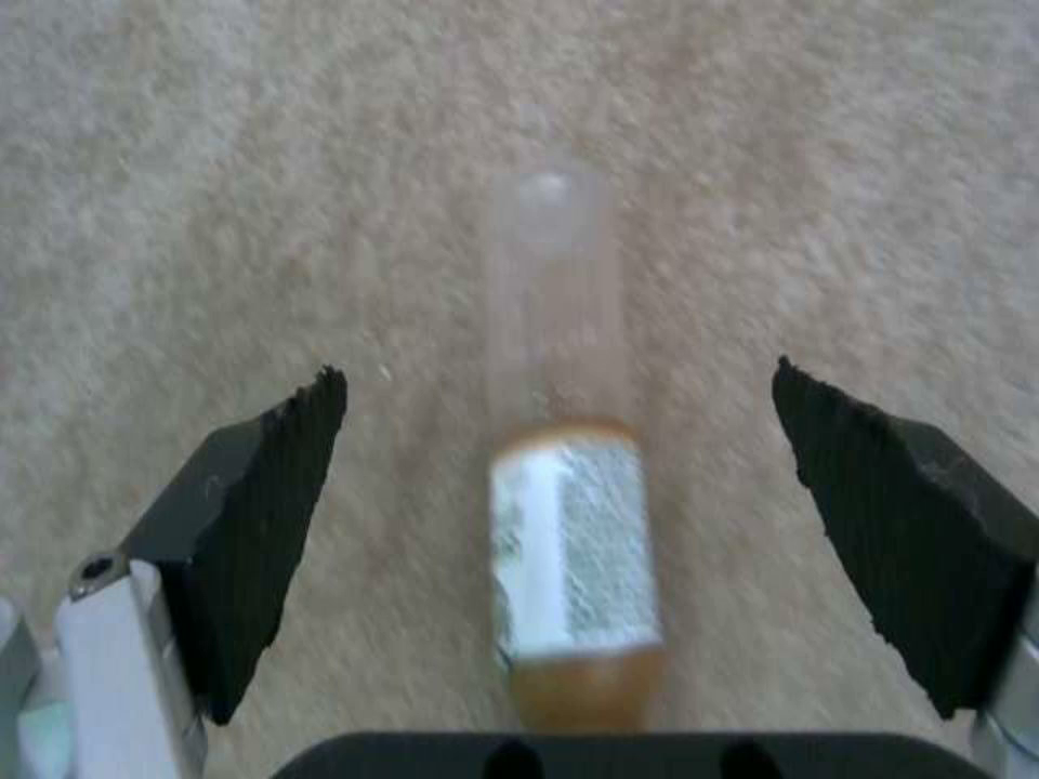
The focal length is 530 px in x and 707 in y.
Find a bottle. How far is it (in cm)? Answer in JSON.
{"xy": [579, 642], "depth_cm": 14.4}
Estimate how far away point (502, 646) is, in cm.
15.7
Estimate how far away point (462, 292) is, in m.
0.23
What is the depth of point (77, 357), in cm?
24.3
